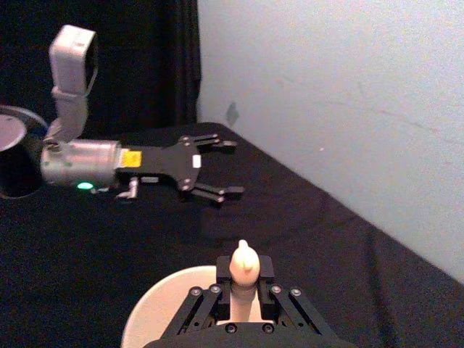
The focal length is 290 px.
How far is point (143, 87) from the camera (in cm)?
88.8
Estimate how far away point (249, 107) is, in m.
0.724
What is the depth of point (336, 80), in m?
0.481
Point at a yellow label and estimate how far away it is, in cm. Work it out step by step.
Pixel: (131, 157)
Edges: (122, 158), (141, 158)
Size in the image = 141 - 122 = 19 px
Real size ≈ 2.1 cm
Distance = focal length × real size / size in the image = 290 × 2.1 / 19 = 32.1 cm
